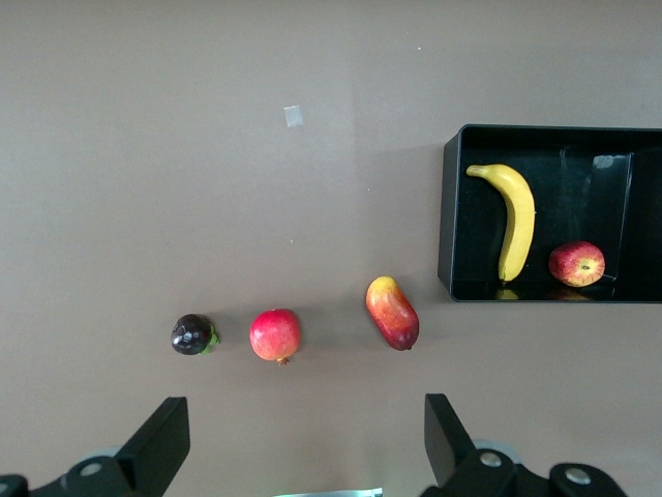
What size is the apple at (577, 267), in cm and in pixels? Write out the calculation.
Actual span ≈ 6.9 cm
Edge pixels: (569, 242), (584, 286)
Apparent span = √((584 - 569)² + (286 - 242)²) = 46 px
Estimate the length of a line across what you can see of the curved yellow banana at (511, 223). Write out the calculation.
Actual span ≈ 15.9 cm
Edge pixels: (493, 165), (524, 264)
Apparent span = √((524 - 493)² + (264 - 165)²) = 104 px
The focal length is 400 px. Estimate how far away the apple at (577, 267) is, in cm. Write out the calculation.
Depth = focal length × actual span / apparent span = 400 × 6.9 / 46 = 60.0 cm
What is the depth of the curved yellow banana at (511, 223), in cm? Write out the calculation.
Depth = focal length × actual span / apparent span = 400 × 15.9 / 104 = 61.2 cm
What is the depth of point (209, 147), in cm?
61.4
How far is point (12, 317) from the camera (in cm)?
64.5
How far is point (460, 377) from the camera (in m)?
0.68
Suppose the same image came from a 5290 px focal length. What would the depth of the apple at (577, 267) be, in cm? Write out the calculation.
Depth = focal length × actual span / apparent span = 5290 × 6.9 / 46 = 793.5 cm
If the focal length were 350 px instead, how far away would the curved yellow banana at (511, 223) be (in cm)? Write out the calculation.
Depth = focal length × actual span / apparent span = 350 × 15.9 / 104 = 53.5 cm
